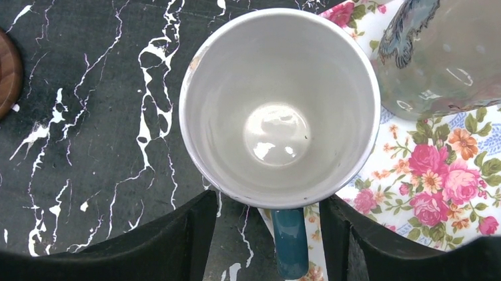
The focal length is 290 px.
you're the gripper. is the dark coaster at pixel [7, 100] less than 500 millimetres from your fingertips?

Yes.

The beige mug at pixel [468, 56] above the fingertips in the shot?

Yes.

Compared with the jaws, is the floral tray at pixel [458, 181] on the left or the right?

right

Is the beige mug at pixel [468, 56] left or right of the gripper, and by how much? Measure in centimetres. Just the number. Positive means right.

8.6

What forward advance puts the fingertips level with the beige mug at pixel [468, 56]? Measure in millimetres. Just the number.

26

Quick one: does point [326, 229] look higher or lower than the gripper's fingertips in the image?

Lower.

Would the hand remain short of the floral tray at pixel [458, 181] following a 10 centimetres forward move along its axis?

No.

